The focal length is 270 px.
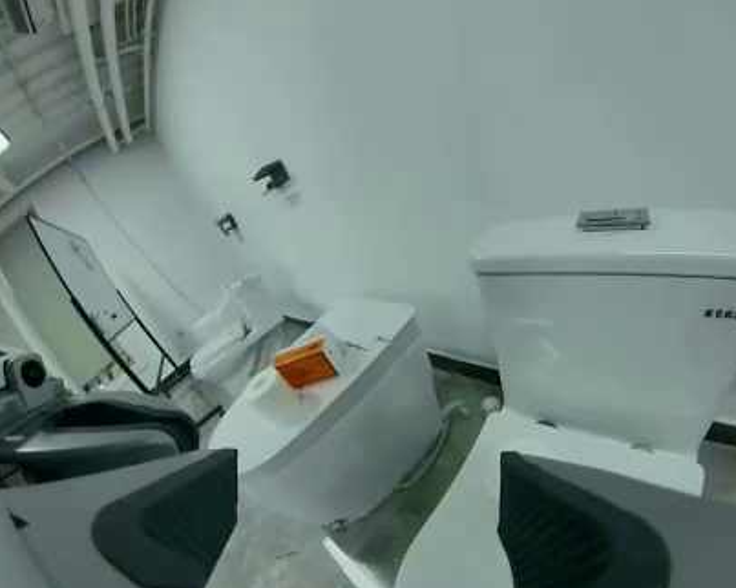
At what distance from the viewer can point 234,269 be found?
2.92 m

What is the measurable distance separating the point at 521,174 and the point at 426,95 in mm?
300

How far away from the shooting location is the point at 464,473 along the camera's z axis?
381 millimetres

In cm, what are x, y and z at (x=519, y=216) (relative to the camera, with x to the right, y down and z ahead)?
(37.1, -19.5, 62.4)

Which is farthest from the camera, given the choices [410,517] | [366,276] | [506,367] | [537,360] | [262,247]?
[262,247]

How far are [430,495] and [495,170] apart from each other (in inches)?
37.32

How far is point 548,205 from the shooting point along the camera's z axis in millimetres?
558

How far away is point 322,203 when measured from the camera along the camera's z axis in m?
1.16

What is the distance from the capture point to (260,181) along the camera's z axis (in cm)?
142.0

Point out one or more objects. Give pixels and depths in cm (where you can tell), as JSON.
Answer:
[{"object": "orange box", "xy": [304, 366], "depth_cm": 65.2}, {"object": "tank", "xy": [623, 316]}, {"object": "lid", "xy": [455, 581]}]

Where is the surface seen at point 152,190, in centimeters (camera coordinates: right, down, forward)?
(-233.0, -117.0, 248.4)

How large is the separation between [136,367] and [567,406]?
11.522ft

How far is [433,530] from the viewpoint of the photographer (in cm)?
32.5

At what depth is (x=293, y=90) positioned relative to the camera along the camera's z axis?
876 millimetres

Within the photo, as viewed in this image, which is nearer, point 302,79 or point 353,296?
point 302,79

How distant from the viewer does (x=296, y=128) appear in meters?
0.99

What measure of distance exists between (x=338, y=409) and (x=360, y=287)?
2.570 feet

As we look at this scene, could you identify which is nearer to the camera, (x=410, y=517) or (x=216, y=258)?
(x=410, y=517)
